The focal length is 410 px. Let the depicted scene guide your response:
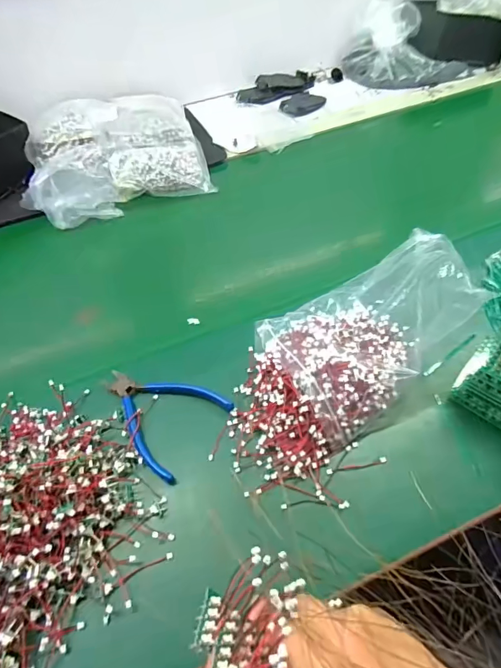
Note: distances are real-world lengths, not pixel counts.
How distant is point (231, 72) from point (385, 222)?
52.0 centimetres

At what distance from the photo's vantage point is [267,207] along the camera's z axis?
3.301ft

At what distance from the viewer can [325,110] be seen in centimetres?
89.2

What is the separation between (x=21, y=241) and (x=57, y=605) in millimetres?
904

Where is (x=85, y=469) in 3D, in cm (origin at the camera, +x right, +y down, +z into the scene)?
(-15.6, 12.9, 39.0)

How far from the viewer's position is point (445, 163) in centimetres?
95.6

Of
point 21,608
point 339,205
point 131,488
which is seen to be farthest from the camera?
point 339,205

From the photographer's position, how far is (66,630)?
32.7 centimetres

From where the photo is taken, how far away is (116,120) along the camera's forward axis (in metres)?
0.757

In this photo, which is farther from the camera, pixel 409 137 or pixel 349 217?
pixel 349 217

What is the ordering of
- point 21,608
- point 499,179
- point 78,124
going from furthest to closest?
point 499,179 > point 78,124 > point 21,608

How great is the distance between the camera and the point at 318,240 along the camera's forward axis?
105.1 cm

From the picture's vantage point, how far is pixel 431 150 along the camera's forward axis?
921mm

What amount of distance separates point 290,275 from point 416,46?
589 mm

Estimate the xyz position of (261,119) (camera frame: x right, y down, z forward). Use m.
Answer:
(0.023, -0.449, 0.860)

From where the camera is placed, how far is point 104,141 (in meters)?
0.740

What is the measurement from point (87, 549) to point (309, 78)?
1.090m

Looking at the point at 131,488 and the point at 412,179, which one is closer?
the point at 131,488

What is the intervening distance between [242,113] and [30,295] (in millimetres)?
733

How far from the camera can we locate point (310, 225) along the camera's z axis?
1.031m

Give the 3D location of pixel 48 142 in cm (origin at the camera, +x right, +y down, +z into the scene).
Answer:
(-38.7, -36.7, 78.7)

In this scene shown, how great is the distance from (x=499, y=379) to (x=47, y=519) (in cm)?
42.2

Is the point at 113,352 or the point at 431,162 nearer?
the point at 431,162
